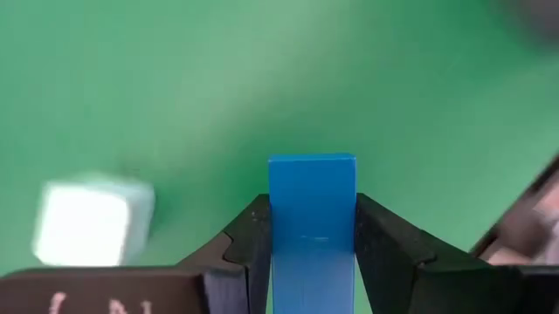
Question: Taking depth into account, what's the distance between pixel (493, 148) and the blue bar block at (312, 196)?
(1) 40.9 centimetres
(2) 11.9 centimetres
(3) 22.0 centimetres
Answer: (2) 11.9 centimetres

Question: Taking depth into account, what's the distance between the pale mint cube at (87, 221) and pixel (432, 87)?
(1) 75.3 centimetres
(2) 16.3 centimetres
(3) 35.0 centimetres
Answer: (2) 16.3 centimetres

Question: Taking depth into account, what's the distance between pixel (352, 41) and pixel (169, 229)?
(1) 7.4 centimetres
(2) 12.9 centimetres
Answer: (2) 12.9 centimetres

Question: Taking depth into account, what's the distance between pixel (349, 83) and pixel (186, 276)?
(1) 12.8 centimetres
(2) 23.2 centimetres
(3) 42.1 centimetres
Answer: (1) 12.8 centimetres

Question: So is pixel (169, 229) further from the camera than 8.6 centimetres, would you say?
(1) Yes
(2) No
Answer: (1) Yes

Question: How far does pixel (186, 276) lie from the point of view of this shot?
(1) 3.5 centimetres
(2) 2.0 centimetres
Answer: (1) 3.5 centimetres

